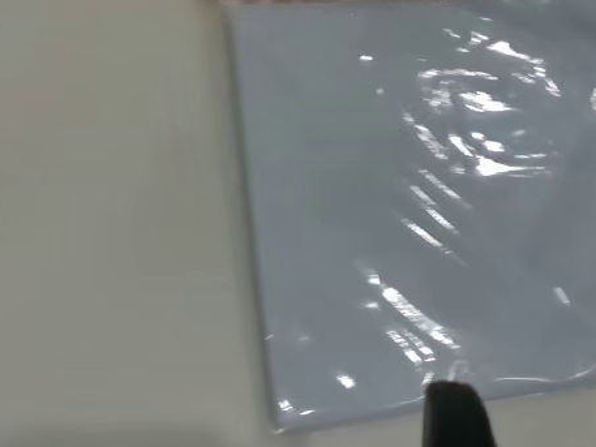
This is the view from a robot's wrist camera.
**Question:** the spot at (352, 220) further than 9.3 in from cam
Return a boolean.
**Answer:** True

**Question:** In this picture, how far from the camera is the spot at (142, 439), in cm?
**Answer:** Around 35.5 cm.

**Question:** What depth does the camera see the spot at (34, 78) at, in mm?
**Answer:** Around 397 mm.

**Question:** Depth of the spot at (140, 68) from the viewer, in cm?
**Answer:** Around 41.0 cm.

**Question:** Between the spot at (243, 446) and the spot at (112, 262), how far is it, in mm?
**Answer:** Around 105 mm.

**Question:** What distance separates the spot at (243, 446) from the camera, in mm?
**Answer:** Around 362 mm.

